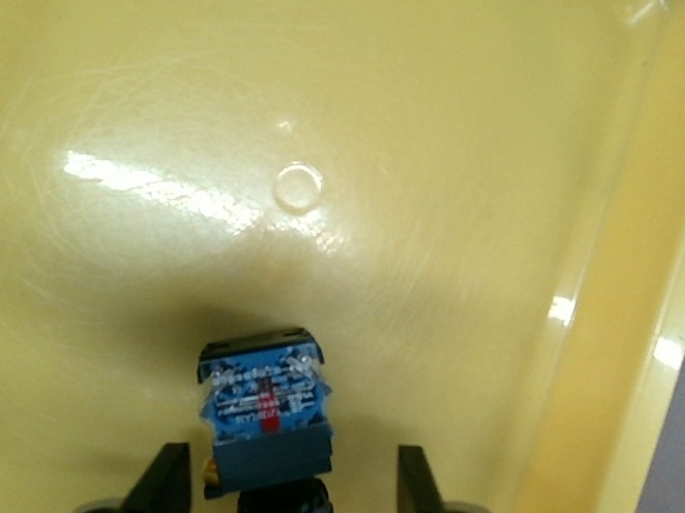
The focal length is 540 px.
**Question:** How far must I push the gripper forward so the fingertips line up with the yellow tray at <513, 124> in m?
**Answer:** around 0.035 m

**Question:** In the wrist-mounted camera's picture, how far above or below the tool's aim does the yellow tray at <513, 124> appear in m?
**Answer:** 0.110 m up

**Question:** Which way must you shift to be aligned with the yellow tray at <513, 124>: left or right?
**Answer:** right

